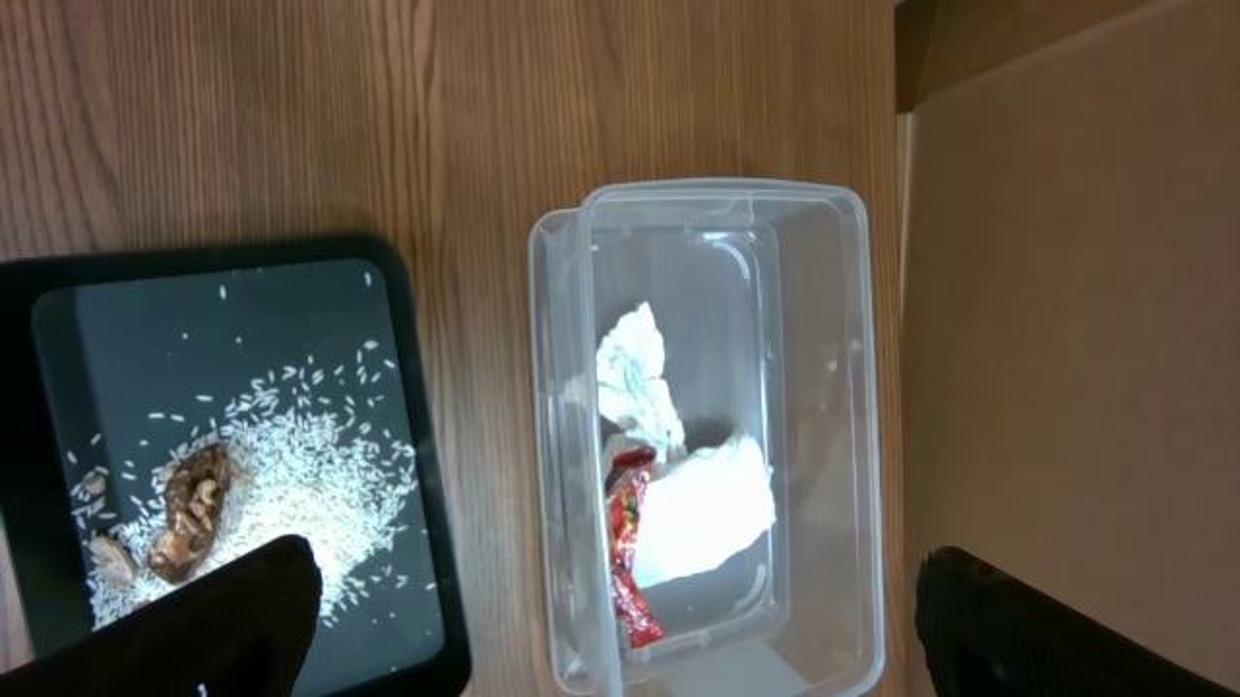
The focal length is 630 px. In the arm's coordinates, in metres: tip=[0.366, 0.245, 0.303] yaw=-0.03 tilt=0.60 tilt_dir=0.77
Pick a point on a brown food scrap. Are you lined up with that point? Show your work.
Brown food scrap: pixel (200, 481)
Spot straight below the gripper: (398, 389)
Error right in the picture ≈ -0.099 m
Error up in the picture ≈ -0.043 m
Picture right, in the arm's axes = (cos(yaw), sin(yaw)) = (cos(-0.03), sin(-0.03)) = (1.000, -0.030)
Picture up, in the arm's axes = (-sin(yaw), cos(yaw)) = (0.030, 1.000)
Move = error right · picture right + error up · picture up = -0.099 · (1.000, -0.030) + (-0.043) · (0.030, 1.000) = (-0.100, -0.040) m
Target = tip + move = (0.366, 0.245) + (-0.100, -0.040) = (0.266, 0.205) m
Distance to move = √((-0.100)² + (-0.040)²) = 0.108 m
Lined up (within 0.02 m)? 0.108 ≥ 0.02, so no
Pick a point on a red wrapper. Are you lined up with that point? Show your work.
Red wrapper: pixel (634, 463)
Spot straight below the gripper: (398, 389)
Error right in the picture ≈ 0.128 m
Error up in the picture ≈ -0.044 m
Picture right, in the arm's axes = (cos(yaw), sin(yaw)) = (cos(-0.03), sin(-0.03)) = (1.000, -0.030)
Picture up, in the arm's axes = (-sin(yaw), cos(yaw)) = (0.030, 1.000)
Move = error right · picture right + error up · picture up = 0.128 · (1.000, -0.030) + (-0.044) · (0.030, 1.000) = (0.127, -0.048) m
Target = tip + move = (0.366, 0.245) + (0.127, -0.048) = (0.493, 0.197) m
Distance to move = √(0.127² + (-0.048)²) = 0.136 m
Lined up (within 0.02 m)? 0.136 ≥ 0.02, so no
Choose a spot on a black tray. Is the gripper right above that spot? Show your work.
Black tray: pixel (49, 423)
Spot straight below the gripper: (398, 389)
Error right in the picture ≈ -0.164 m
Error up in the picture ≈ -0.012 m
Picture right, in the arm's axes = (cos(yaw), sin(yaw)) = (cos(-0.03), sin(-0.03)) = (1.000, -0.030)
Picture up, in the arm's axes = (-sin(yaw), cos(yaw)) = (0.030, 1.000)
Move = error right · picture right + error up · picture up = -0.164 · (1.000, -0.030) + (-0.012) · (0.030, 1.000) = (-0.164, -0.007) m
Target = tip + move = (0.366, 0.245) + (-0.164, -0.007) = (0.202, 0.238) m
Distance to move = √((-0.164)² + (-0.007)²) = 0.164 m
Lined up (within 0.02 m)? 0.164 ≥ 0.02, so no
